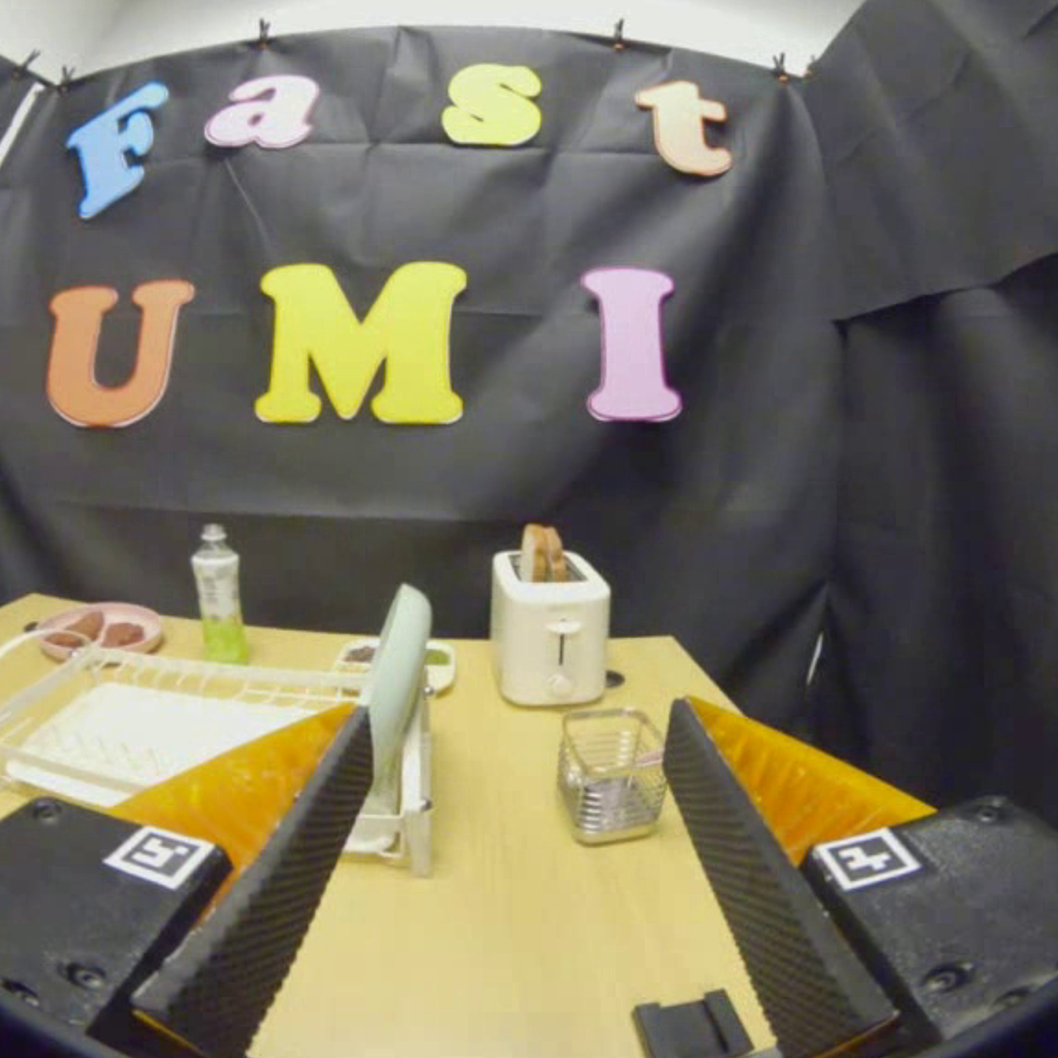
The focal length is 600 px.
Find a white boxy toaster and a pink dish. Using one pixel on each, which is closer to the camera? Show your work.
White boxy toaster: pixel (548, 625), depth ~ 64.1 cm
Pink dish: pixel (98, 625), depth ~ 70.7 cm
Depths: 64.1 < 70.7
Closer: white boxy toaster
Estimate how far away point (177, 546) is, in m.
0.907
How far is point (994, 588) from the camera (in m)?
0.597
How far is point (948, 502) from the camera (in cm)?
72.0
